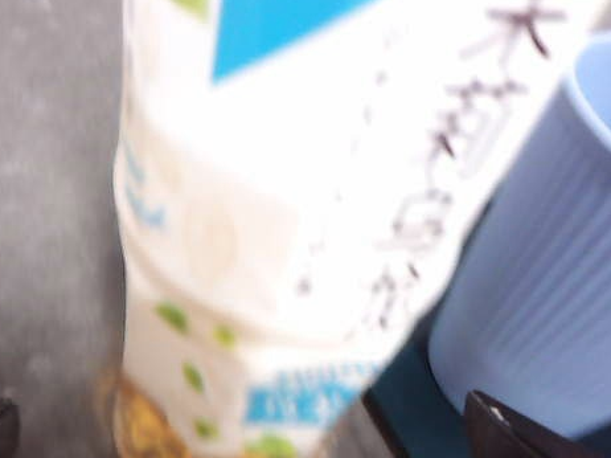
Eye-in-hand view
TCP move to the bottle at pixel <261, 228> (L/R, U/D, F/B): 0.1 centimetres to the right, 4.8 centimetres up, 3.0 centimetres back
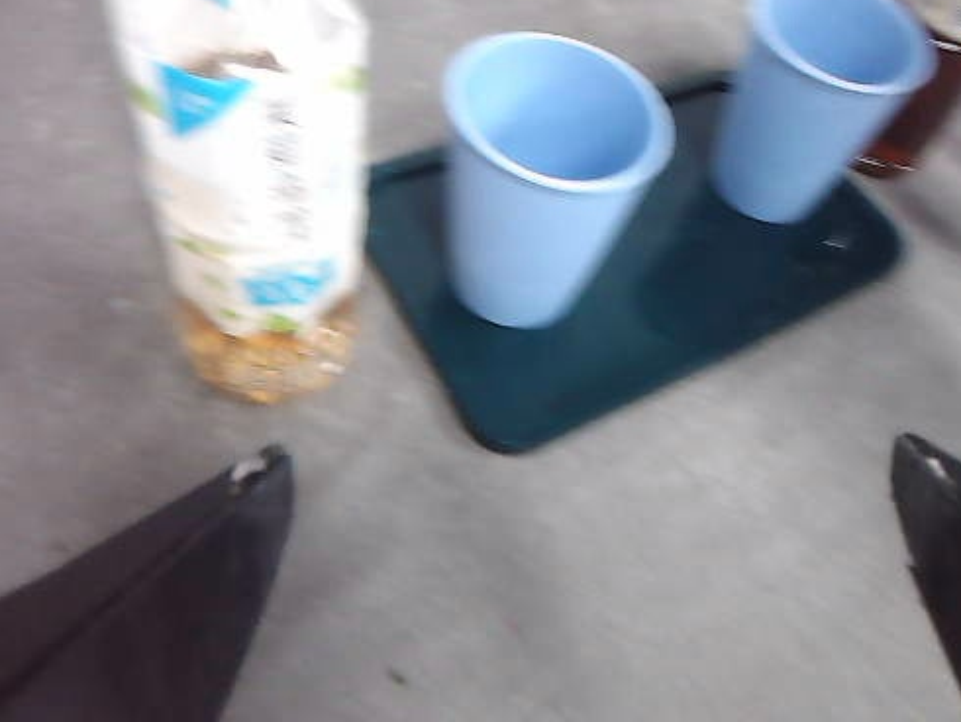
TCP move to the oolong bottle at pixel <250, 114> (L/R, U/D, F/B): 9.1 centimetres to the left, 2.3 centimetres up, 12.5 centimetres forward
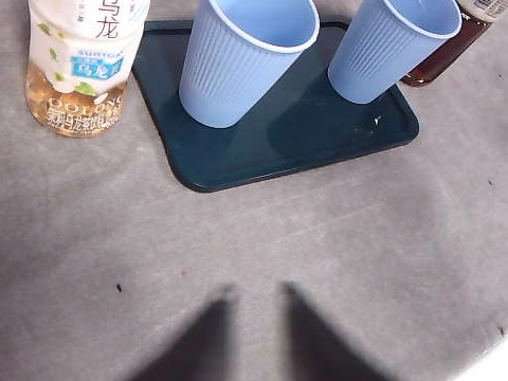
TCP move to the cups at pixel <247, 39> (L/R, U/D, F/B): 0.8 centimetres to the left, 5.0 centimetres up, 20.1 centimetres forward
